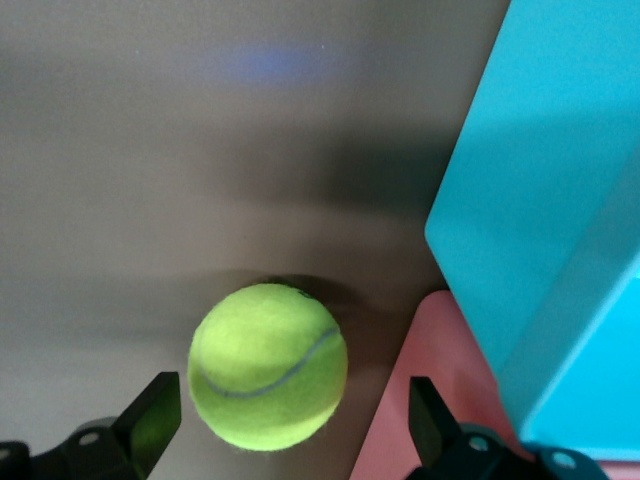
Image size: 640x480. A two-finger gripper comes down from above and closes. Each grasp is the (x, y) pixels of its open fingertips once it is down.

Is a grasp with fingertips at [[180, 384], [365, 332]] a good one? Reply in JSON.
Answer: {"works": true}

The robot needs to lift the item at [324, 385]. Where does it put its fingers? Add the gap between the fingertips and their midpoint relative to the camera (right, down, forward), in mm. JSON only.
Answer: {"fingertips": [[173, 376], [369, 341]], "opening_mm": 83, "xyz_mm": [-21, 49, 162]}

